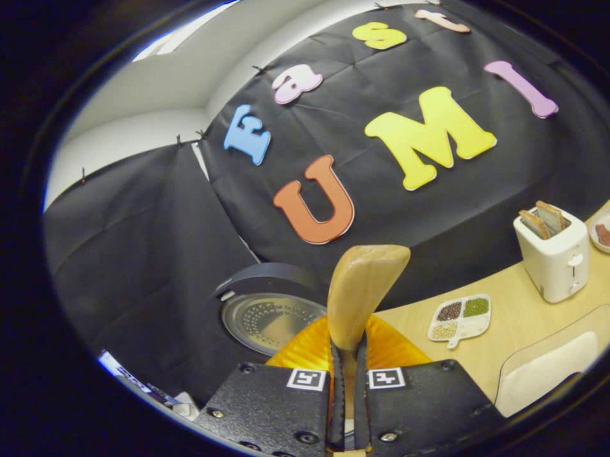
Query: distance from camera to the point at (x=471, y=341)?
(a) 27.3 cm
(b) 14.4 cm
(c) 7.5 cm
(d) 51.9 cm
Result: (a)
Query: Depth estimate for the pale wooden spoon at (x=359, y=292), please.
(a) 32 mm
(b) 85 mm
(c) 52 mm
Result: (b)
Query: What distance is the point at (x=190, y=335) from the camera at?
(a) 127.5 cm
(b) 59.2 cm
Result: (b)
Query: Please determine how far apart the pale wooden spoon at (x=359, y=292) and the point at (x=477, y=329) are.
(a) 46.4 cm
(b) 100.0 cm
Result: (a)
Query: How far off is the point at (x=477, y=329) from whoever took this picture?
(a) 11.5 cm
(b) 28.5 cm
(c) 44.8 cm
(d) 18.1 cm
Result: (b)
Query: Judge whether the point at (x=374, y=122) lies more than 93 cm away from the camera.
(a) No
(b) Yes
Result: (a)
